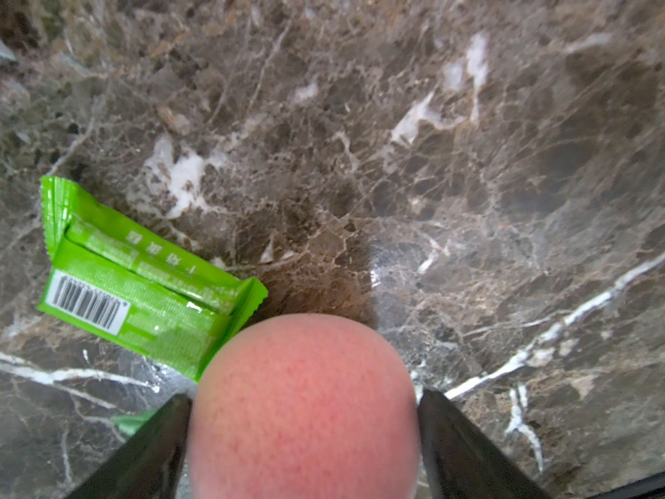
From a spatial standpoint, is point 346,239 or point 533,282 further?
point 533,282

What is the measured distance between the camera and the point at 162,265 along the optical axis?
97 mm

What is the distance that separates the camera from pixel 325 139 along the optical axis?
10.7 cm

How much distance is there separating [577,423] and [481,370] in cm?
7.7

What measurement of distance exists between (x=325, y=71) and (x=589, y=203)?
0.412 feet

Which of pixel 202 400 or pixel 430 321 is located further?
pixel 430 321

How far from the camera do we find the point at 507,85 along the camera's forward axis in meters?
0.112

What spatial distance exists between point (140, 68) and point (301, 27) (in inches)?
2.26

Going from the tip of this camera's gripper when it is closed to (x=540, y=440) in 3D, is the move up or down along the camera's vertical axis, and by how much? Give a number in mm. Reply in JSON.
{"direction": "down", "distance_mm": 55}

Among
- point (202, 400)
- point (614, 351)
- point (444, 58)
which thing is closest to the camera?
point (202, 400)

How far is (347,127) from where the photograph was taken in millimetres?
107

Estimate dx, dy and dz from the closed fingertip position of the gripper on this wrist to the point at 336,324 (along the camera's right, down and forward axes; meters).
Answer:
(0.009, -0.025, 0.004)

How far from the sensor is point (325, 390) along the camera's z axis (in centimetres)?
7.7

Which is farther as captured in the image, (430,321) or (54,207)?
(430,321)

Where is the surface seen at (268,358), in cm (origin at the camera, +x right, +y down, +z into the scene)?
(-1.9, 3.0, 8.2)

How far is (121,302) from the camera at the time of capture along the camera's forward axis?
0.097 m

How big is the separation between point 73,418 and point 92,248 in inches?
3.90

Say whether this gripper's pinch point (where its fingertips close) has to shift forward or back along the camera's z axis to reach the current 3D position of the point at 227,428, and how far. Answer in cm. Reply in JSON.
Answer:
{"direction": "back", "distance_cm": 2.2}

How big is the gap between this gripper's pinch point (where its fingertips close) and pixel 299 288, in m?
0.045

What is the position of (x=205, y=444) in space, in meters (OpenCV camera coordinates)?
(-0.035, 0.050, 0.075)

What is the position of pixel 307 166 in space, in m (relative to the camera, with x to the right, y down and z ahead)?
(-0.010, -0.030, 0.109)

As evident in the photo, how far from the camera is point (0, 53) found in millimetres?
75

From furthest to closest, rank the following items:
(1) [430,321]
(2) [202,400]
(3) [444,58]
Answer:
(1) [430,321] > (3) [444,58] > (2) [202,400]

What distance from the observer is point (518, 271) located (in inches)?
5.42

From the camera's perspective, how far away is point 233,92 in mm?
97

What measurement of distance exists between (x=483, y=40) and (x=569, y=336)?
13.9 cm

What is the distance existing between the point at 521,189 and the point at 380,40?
0.266 feet
